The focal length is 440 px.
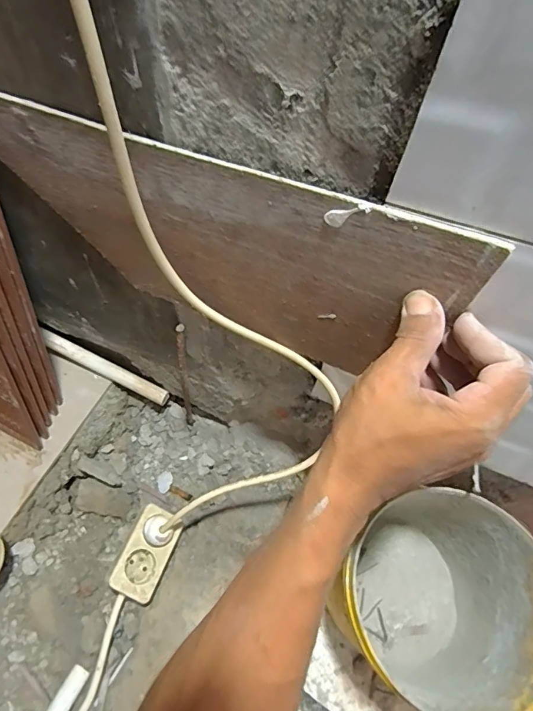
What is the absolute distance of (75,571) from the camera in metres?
0.570

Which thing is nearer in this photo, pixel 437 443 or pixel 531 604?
pixel 437 443

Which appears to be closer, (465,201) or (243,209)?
(465,201)

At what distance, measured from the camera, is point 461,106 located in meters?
0.195

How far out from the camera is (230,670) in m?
0.242

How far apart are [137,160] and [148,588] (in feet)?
1.578

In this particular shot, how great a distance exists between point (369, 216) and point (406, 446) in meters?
0.128

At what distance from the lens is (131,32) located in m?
0.223

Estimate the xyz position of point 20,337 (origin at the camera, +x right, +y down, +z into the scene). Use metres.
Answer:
(-0.277, -0.021, 0.460)

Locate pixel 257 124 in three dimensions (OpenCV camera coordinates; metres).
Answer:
(-0.006, -0.132, 0.246)

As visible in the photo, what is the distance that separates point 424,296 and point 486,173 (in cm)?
8.4

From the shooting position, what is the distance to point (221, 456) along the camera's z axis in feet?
2.098

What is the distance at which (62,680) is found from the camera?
503mm

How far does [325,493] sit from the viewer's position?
25.6 cm

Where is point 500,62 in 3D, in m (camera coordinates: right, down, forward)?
(0.088, -0.113, 0.177)

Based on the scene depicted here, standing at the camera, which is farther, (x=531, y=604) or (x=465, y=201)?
(x=531, y=604)

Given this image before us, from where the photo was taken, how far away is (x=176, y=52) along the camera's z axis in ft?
0.743

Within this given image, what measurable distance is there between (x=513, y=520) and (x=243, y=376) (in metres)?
0.299

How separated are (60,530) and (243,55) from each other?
597 mm

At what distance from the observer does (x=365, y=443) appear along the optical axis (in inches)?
9.98

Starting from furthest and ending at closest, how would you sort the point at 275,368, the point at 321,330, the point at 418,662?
the point at 418,662, the point at 275,368, the point at 321,330

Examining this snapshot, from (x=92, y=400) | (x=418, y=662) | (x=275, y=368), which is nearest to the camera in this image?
(x=275, y=368)

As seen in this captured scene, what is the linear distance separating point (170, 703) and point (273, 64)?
1.136 feet
